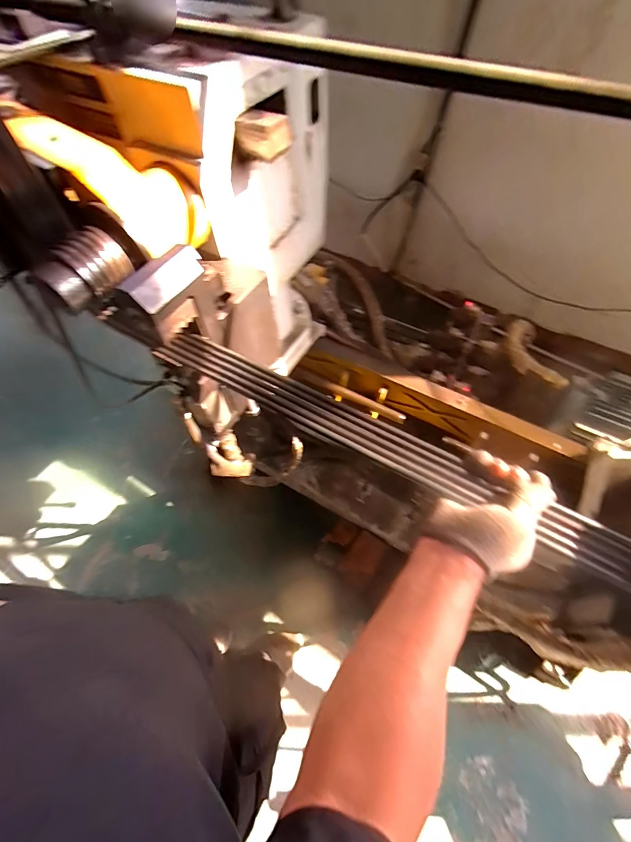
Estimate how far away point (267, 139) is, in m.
0.515
